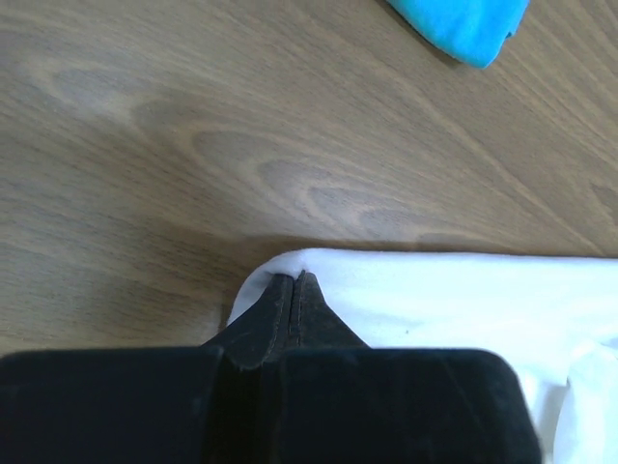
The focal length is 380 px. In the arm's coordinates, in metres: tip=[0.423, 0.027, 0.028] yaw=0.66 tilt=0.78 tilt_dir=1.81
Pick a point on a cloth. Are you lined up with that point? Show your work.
Cloth: pixel (544, 313)
Where the gripper would land if it went straight down: (296, 278)
Offset right in the picture ~ 0.151 m
Offset up in the picture ~ -0.040 m
Picture right, in the arm's axes = (cos(yaw), sin(yaw)) = (cos(0.66), sin(0.66)) = (0.790, 0.613)
Picture up, in the arm's axes = (-sin(yaw), cos(yaw)) = (-0.613, 0.790)
Move = offset right * picture right + offset up * picture up = 0.151 * (0.790, 0.613) + (-0.040) * (-0.613, 0.790) = (0.144, 0.061) m
New position = tip + move = (0.423, 0.027) + (0.144, 0.061) = (0.567, 0.088) m
Length of the move = sqrt(0.144**2 + 0.061**2) = 0.156 m
Lined up (within 0.02 m)? 0.156 >= 0.02, so no
